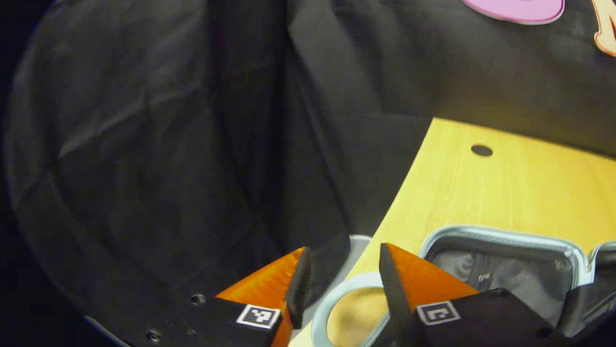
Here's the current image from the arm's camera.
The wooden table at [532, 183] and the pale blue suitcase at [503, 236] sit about two hundred thirty-nine millimetres from each other.
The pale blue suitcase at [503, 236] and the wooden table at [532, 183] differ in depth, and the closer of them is the pale blue suitcase.
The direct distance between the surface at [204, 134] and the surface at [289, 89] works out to two hundred eighty-nine millimetres.
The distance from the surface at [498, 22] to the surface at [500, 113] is two hundred sixty millimetres.
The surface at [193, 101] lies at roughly three hundred forty-six millimetres from the camera.
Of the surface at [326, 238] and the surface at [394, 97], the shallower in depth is the surface at [394, 97].
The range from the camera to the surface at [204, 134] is three hundred eighty-seven millimetres.
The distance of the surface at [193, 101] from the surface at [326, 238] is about seven hundred thirty-three millimetres.
